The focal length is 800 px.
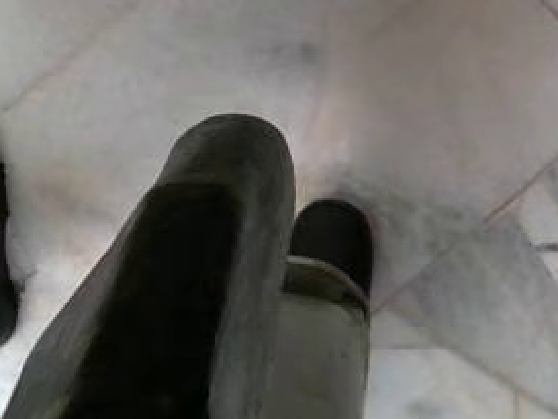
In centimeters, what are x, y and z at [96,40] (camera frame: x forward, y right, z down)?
(63.9, -14.5, -13.7)

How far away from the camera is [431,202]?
626mm

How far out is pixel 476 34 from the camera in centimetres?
60.4

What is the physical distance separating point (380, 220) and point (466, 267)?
0.078m

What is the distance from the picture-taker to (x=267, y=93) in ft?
2.062

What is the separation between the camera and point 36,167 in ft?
2.163

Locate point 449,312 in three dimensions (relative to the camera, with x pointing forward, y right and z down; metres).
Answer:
(0.636, 0.137, 0.081)

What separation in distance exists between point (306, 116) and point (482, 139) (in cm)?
14.2

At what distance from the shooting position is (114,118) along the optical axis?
64.6 cm

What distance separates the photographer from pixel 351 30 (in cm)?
61.4

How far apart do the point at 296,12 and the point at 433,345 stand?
0.943 feet

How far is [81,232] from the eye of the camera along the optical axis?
2.171 feet

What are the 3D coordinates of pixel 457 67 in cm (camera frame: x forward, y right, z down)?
(60.9, 14.2, -11.2)

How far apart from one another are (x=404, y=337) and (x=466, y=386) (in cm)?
6.4

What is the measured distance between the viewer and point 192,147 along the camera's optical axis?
0.102m

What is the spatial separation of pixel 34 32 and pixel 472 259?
1.302ft

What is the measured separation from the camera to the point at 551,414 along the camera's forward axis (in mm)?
638

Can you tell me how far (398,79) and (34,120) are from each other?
29.5 centimetres
